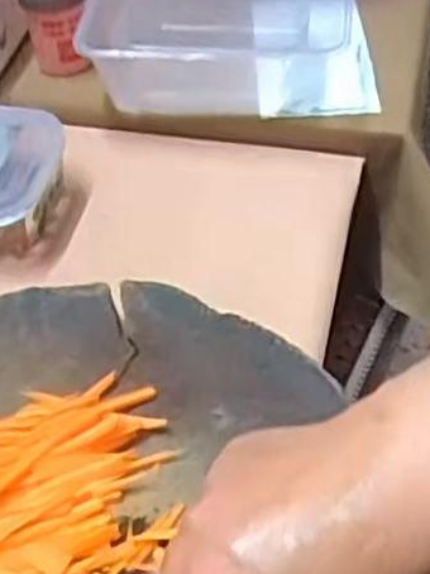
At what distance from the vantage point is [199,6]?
661mm

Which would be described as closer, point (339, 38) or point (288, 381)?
point (288, 381)

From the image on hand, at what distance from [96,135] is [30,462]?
328 millimetres

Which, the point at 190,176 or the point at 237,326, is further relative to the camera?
the point at 190,176

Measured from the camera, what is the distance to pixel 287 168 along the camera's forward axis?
64.5 cm

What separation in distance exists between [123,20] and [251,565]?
0.537 meters

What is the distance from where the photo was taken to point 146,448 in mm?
412

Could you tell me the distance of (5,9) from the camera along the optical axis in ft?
2.180

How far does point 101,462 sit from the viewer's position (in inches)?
15.83

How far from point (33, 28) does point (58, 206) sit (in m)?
0.161

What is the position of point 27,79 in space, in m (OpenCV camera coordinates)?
(-0.157, -0.172, 0.695)

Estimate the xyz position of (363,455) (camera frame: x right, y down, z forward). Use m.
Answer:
(0.048, 0.055, 0.261)

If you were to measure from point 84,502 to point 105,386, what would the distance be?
0.071 metres

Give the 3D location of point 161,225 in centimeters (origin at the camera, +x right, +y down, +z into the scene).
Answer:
(-4.6, -5.1, 69.9)

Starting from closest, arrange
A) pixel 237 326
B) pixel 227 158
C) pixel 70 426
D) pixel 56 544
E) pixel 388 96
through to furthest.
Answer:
pixel 56 544, pixel 70 426, pixel 237 326, pixel 227 158, pixel 388 96

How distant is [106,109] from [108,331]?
0.254m

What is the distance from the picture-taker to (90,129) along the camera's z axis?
653mm

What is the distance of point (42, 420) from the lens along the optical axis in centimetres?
41.7

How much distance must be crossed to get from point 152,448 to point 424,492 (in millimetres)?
190

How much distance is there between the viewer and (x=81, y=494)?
39.1 centimetres

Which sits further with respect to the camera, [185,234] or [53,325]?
[185,234]

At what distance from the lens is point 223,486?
0.278 metres

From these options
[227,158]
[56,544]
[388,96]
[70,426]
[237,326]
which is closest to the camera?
[56,544]
